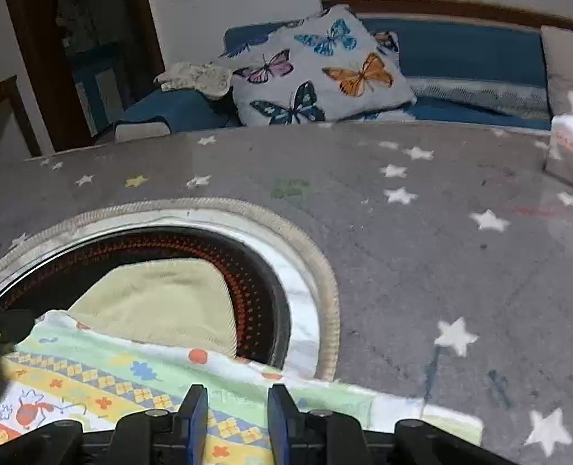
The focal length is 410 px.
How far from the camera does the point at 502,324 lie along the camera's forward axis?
0.196 meters

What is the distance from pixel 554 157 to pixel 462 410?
289 millimetres

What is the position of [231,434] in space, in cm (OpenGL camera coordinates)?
(-2.0, -7.9, -14.8)

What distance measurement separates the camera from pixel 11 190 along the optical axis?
0.464 metres

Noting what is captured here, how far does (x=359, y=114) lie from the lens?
1382 millimetres

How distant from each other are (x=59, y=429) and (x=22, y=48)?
2.583 metres

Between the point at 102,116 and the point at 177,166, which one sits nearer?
the point at 177,166

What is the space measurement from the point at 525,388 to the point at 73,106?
2740mm

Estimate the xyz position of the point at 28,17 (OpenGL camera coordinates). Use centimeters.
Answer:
(-139.7, 131.4, -181.0)

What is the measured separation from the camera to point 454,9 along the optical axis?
1.730 m

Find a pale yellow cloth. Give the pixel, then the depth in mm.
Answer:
(159, 300), 234 mm

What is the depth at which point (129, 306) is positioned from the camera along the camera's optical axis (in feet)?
0.765

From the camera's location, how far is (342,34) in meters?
1.416

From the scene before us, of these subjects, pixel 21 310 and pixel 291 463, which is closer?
pixel 291 463

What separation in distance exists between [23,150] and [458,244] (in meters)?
2.739

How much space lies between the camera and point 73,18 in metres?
3.084

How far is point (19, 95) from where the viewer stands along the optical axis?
2.037m

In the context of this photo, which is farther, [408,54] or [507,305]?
[408,54]
